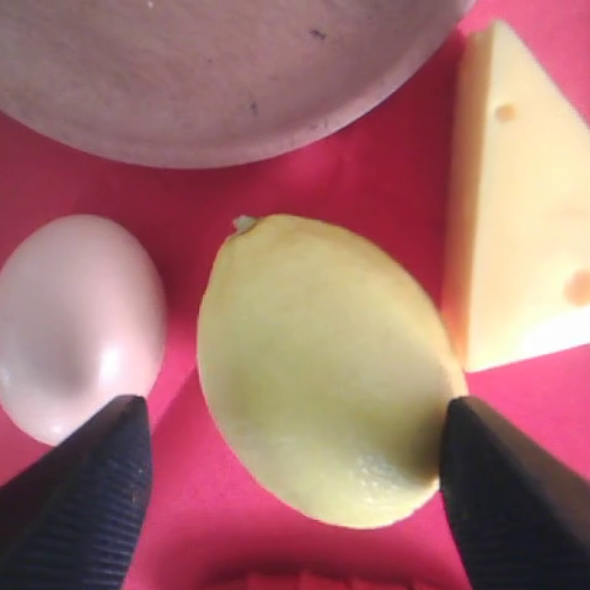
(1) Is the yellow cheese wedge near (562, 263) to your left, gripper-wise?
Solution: no
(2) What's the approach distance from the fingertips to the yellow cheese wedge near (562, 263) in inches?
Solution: 0.5in
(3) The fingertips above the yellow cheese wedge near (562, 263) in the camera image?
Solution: no
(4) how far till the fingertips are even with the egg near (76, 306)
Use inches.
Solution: 0.9in
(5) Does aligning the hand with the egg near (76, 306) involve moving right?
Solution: no
